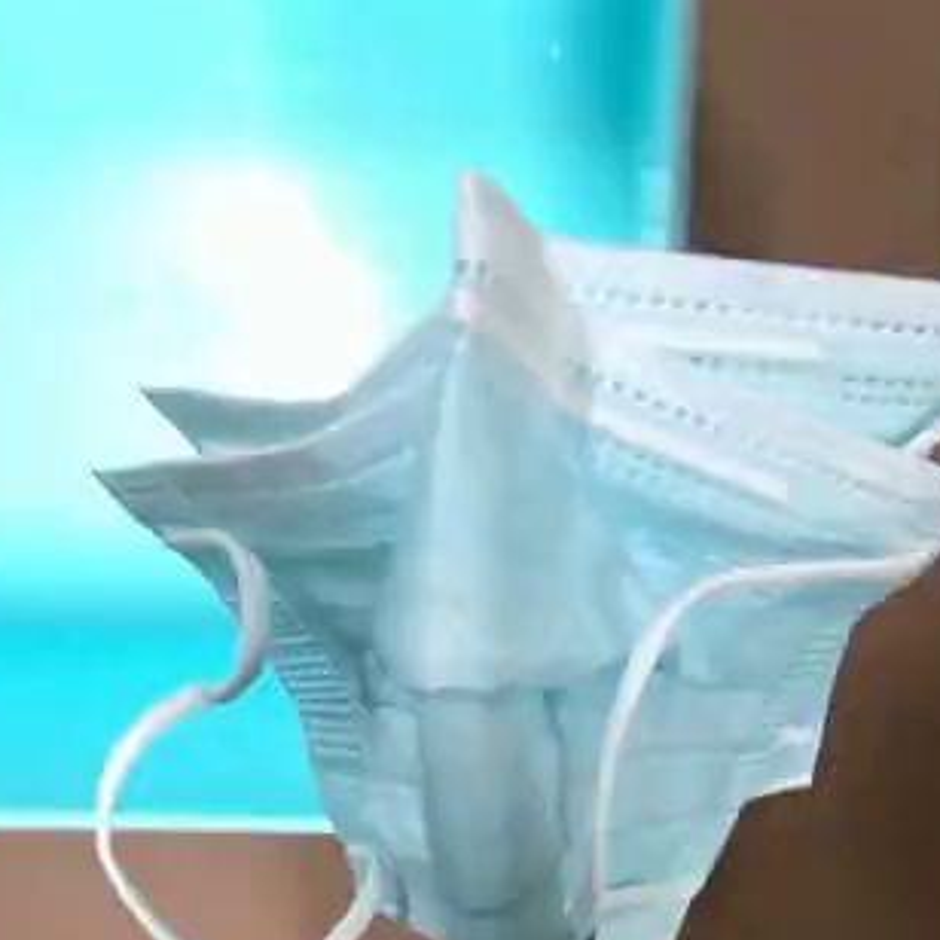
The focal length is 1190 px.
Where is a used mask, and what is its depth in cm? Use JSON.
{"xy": [563, 569], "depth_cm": 15.2}
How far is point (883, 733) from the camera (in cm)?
42.7
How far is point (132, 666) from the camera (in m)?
0.390
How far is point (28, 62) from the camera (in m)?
0.333
